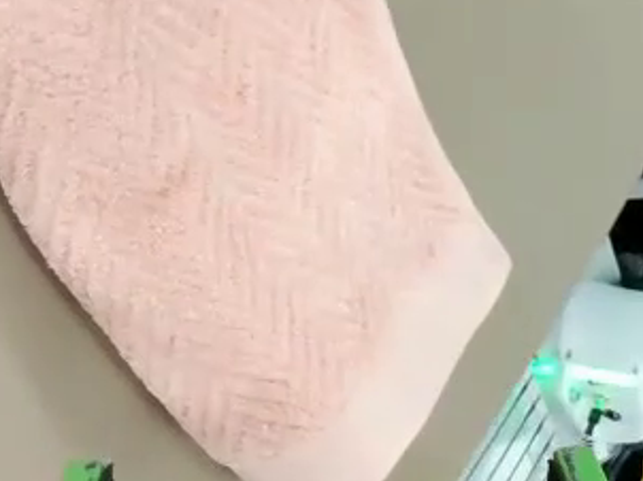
What's nearer the camera in this picture, the spot at column 460, row 262 or the spot at column 262, row 190?

The spot at column 262, row 190.

depth of the spot at column 216, row 307
In cm, please.

Approx. 27.4 cm.

The spot at column 435, row 316 to the spot at column 216, row 307, how far? In cm, please.

Approx. 11.8 cm.

Please compute the straight-line distance between the spot at column 526, row 269 and the spot at column 460, row 262. In cm, please.

Approx. 18.1 cm.

the depth at the spot at column 443, row 279? In cm, please.

Approx. 35.8 cm.

Camera distance of the spot at column 435, row 316? In cm, please.

Approx. 35.1 cm.

What's the depth to the spot at column 41, row 24? In cm, please.

Approx. 23.4 cm.

What's the distance from my viewpoint to the spot at column 526, row 269? In cm, please.

Approx. 53.1 cm.

